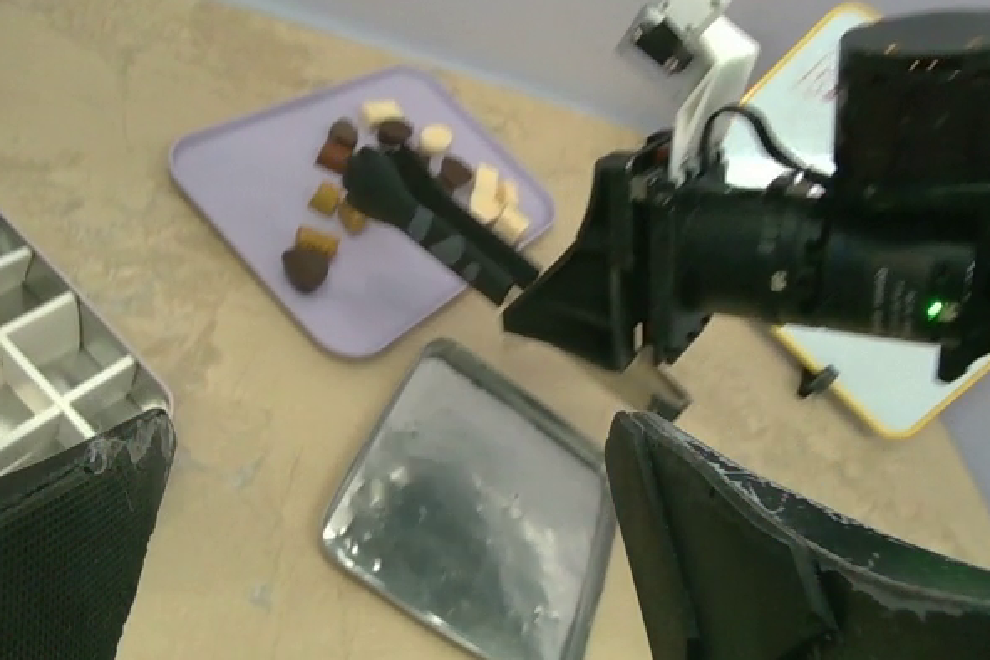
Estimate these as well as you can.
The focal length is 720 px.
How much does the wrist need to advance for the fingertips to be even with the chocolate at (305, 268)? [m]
0.281 m

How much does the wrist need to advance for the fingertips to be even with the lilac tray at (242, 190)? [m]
0.351 m

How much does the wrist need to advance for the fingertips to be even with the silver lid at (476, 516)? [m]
0.137 m

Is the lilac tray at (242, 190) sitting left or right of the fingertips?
Left

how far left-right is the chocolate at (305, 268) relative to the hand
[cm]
8.9 cm left

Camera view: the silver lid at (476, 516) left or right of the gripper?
Right

